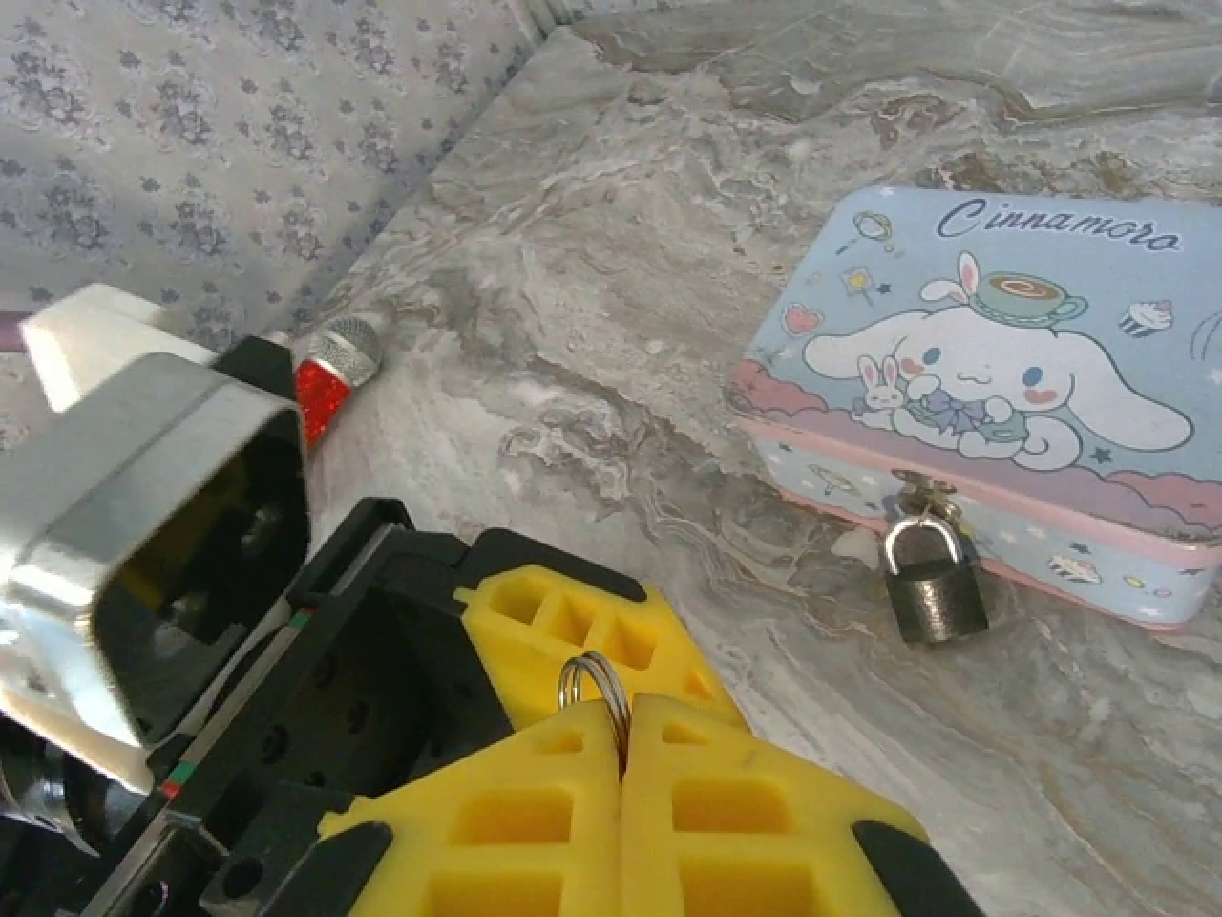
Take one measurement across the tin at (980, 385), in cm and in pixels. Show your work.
Real size ≈ 13.8 cm
Edge pixels: (972, 543), (991, 195)
Apparent size = √((991 − 972)² + (543 − 195)²) = 349 px
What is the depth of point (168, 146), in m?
0.569
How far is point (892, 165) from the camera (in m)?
0.437
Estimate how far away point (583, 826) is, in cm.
6.4
